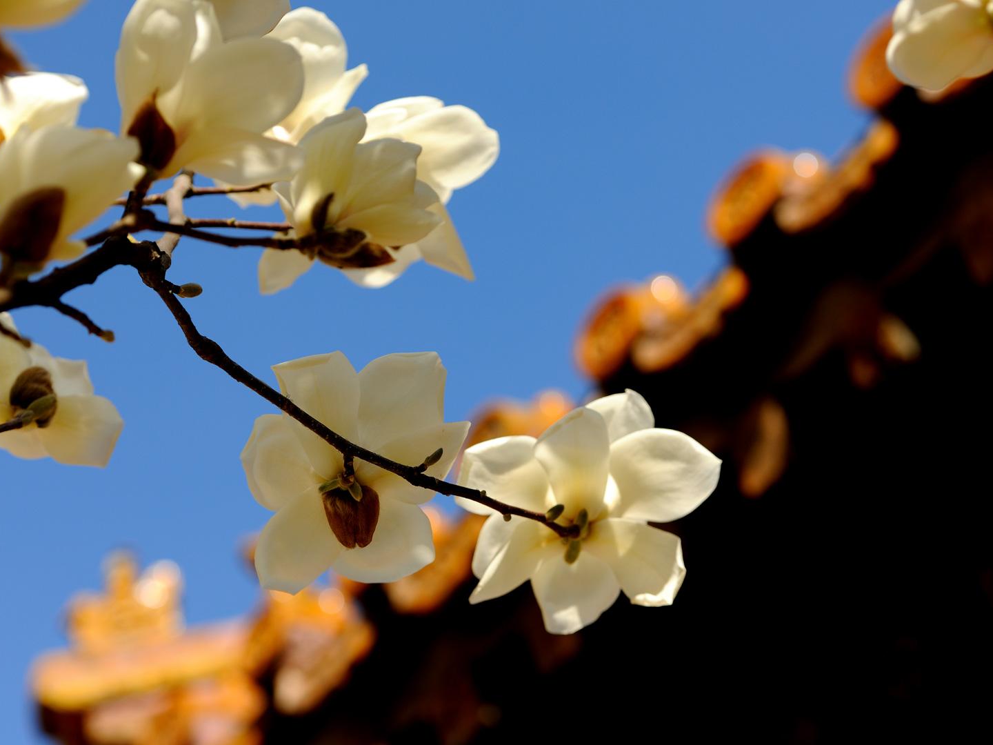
[INFO] depth reading for the spot at pixel 638,541 (metres): 0.75
[INFO] the magnolia petal seen at 9,102 depth estimate (metres): 0.68
[INFO] sensor-to-spot at pixel 647,577 distance (metres): 0.74
[INFO] the white magnolia flower seen at 609,497 camera depth (metres): 0.76
[INFO] the spot at pixel 268,67 depth (metres): 0.61
[INFO] depth at the spot at pixel 582,517 (metres): 0.75
[INFO] dist the magnolia petal seen at 9,102 to the white magnolia flower seen at 609,497 (metres): 0.32
[INFO] 3D dist the spot at pixel 268,67 to the spot at pixel 638,541 (metres): 0.28
